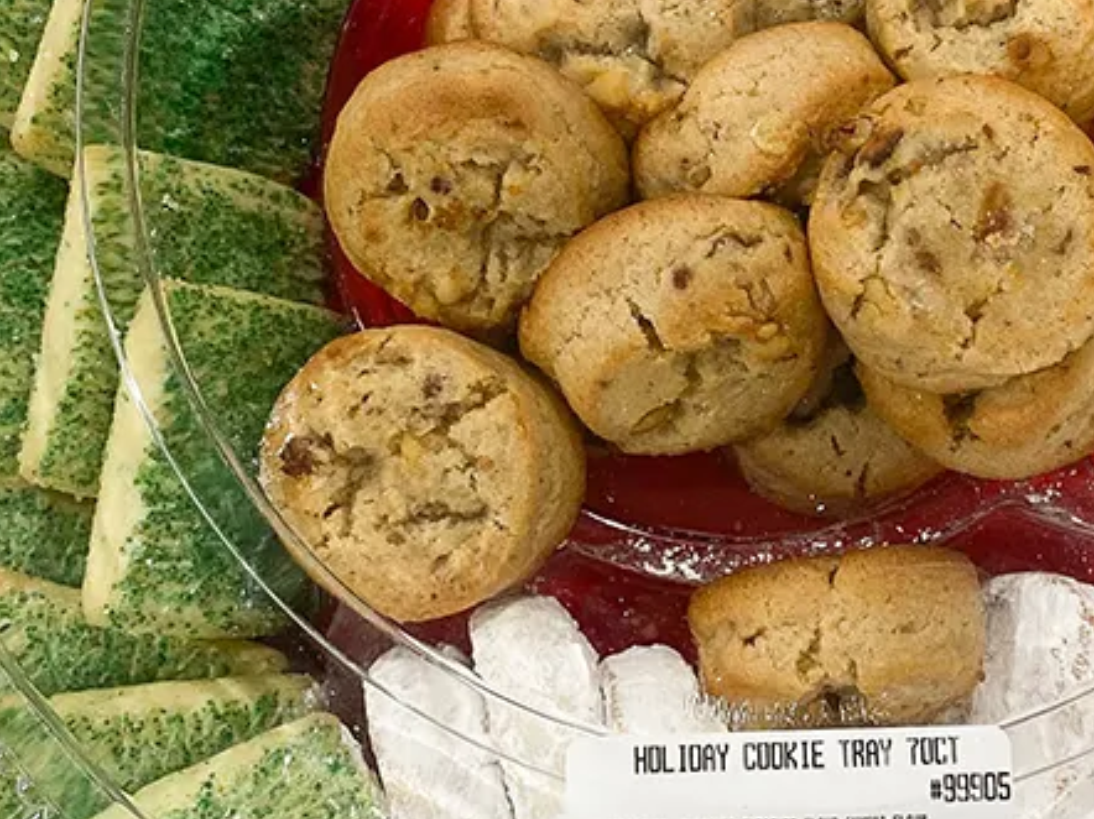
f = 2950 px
The Euclidean distance from the walnut cookie at 964,233 to the green sugar cookie wedge at 43,666 measures 18 cm.
The depth of the walnut cookie at 964,233 is 48 cm.
